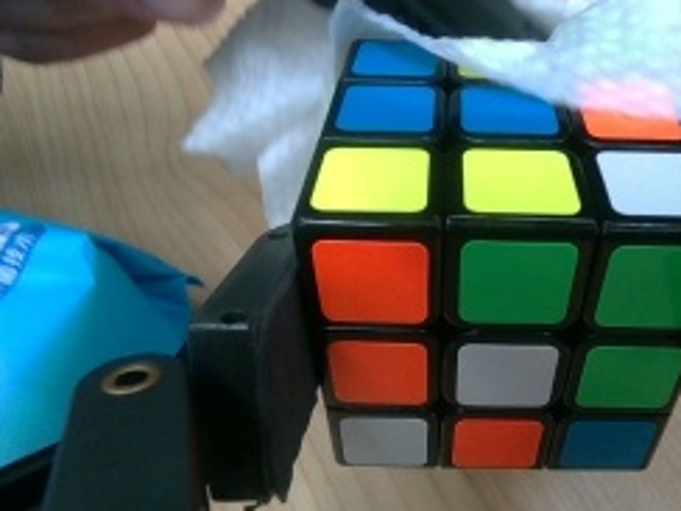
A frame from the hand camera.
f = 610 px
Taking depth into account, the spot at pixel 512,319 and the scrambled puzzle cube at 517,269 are 0.009 m apart.
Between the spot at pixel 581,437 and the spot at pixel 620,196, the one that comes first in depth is the spot at pixel 620,196.
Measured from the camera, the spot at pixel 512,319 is 0.080 m away.
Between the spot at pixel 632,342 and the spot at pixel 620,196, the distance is 0.022 m.
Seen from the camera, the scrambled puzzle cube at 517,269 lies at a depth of 0.075 m.
